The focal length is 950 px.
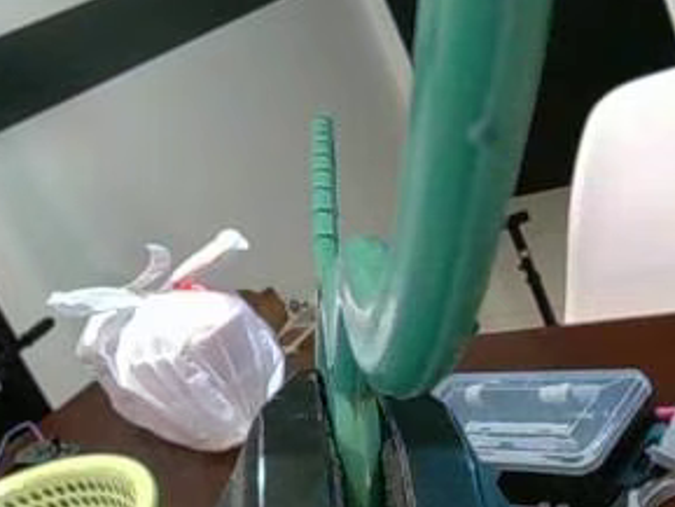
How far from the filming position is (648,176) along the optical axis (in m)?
1.185

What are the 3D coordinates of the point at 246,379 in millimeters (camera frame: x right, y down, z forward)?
(-81, 111, 824)

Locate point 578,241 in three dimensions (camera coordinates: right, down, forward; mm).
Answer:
(311, -15, 1254)

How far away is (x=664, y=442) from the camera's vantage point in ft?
1.773

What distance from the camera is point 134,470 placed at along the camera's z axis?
0.633m

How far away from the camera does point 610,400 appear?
55.3cm

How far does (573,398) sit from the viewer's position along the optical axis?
575mm

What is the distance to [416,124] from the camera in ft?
0.200

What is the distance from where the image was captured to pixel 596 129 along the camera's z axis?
1.242 m

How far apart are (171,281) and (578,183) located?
23.64 inches

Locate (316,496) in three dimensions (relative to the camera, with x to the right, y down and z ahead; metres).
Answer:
(-0.002, 0.020, 0.077)

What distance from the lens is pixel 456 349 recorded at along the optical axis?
6.7 cm

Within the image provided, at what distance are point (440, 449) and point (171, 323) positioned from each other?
770mm

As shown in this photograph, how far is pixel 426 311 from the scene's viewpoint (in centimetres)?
6.4
